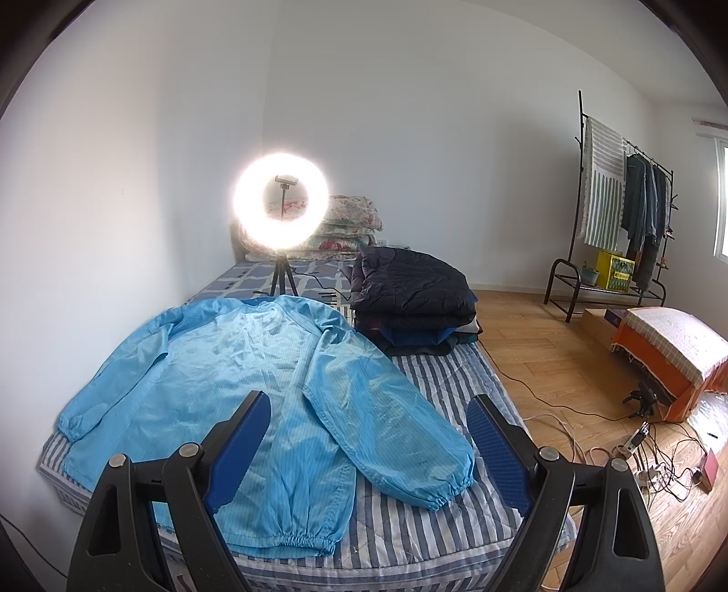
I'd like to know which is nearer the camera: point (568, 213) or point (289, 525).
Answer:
point (289, 525)
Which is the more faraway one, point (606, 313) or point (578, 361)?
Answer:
point (606, 313)
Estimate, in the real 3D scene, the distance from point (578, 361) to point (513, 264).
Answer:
1.00 metres
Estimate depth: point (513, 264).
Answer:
1.90 metres
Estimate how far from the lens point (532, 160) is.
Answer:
1.55 metres
